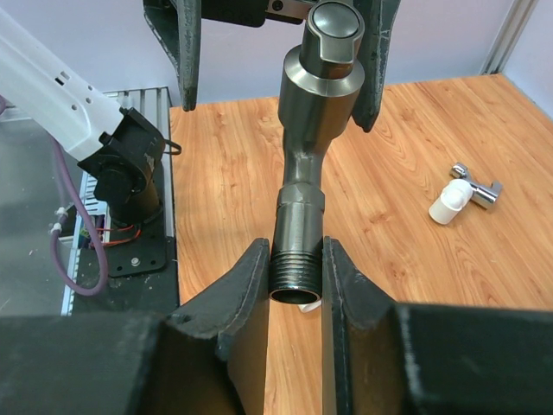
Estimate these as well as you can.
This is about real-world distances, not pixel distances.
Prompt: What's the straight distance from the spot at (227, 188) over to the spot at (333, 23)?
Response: Roughly 458 mm in a straight line.

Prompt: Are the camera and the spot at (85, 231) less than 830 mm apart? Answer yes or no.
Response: Yes

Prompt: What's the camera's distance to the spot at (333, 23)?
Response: Its depth is about 114 mm.

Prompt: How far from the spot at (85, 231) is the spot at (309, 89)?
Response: It's about 474 mm.

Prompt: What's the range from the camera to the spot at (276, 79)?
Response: Close to 755 mm.

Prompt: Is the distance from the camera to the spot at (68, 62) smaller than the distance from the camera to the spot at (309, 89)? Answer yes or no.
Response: No

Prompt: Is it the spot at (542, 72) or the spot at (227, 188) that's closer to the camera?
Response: The spot at (227, 188) is in front.

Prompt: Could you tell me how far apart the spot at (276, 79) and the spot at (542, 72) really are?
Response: About 538 mm, straight-line.

